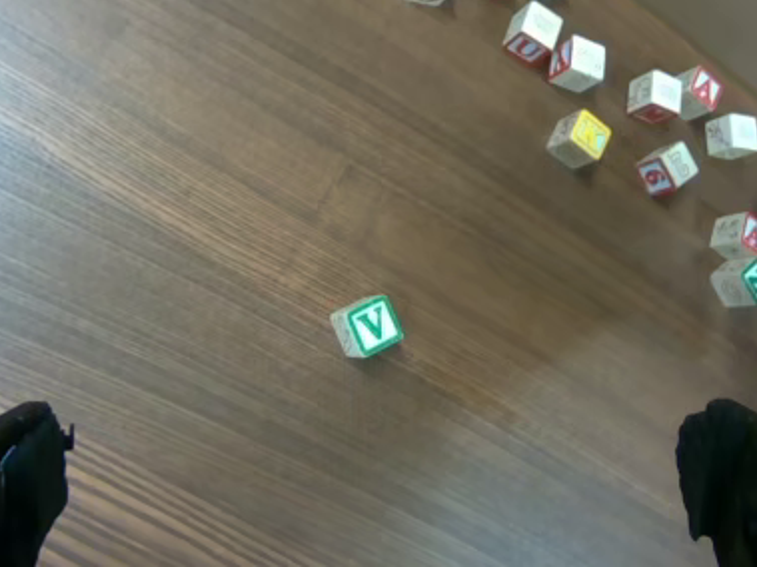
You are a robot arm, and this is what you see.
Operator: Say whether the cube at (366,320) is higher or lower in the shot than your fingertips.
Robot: In the shot, the cube at (366,320) appears higher than the fingertips.
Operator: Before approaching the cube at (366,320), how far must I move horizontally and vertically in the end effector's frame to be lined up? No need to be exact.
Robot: 1 centimeter left and 16 centimeters down.
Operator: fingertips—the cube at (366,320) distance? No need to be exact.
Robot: 30 centimeters.
